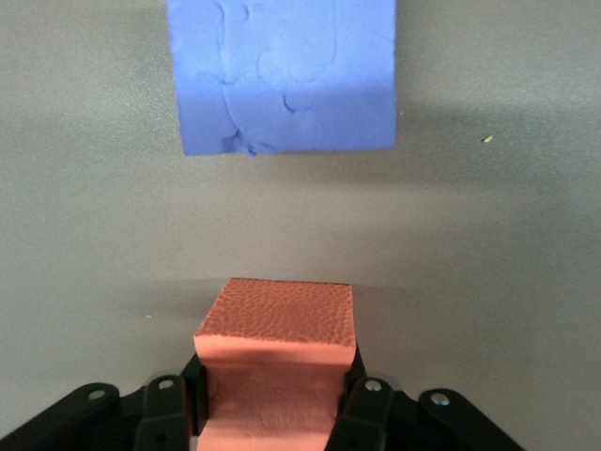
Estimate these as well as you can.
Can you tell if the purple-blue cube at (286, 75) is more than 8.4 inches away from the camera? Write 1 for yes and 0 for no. 0
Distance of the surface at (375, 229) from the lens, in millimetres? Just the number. 168
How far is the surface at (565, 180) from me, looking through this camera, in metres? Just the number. 0.158
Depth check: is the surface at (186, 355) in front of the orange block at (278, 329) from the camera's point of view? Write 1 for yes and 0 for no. 0
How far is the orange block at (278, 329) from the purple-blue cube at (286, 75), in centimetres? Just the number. 8.8
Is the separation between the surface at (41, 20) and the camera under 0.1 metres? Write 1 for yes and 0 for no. 0
